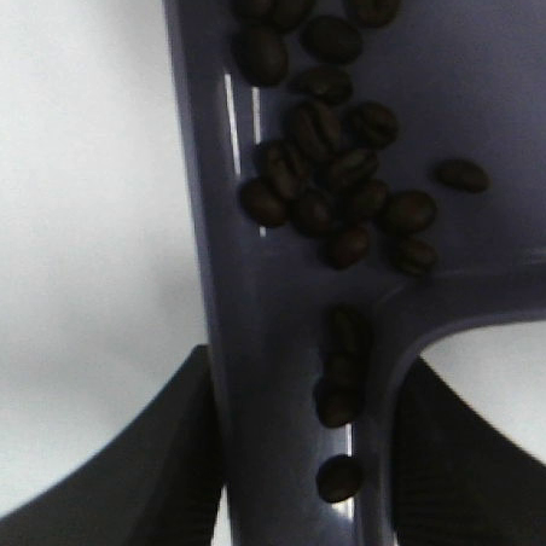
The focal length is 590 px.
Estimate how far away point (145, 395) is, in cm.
14.0
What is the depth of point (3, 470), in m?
0.14
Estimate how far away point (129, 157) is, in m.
0.12
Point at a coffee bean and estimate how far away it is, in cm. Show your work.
Pixel: (260, 202)
Edges: (245, 184), (279, 224)
Span in the image = √((279 − 245)² + (224 − 184)²) = 52 px
Real span ≈ 1.1 cm
Depth = focal length × real span / span in the image = 590 × 1.1 / 52 = 12.5 cm
